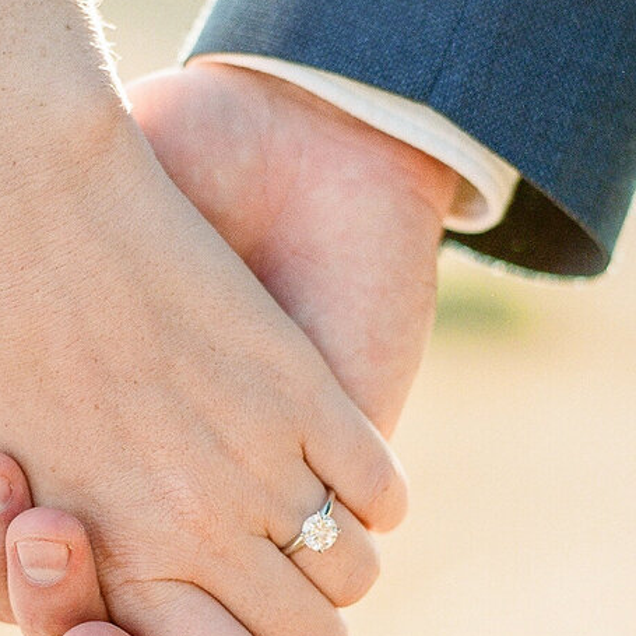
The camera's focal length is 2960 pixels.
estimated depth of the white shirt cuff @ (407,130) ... 28.4 inches
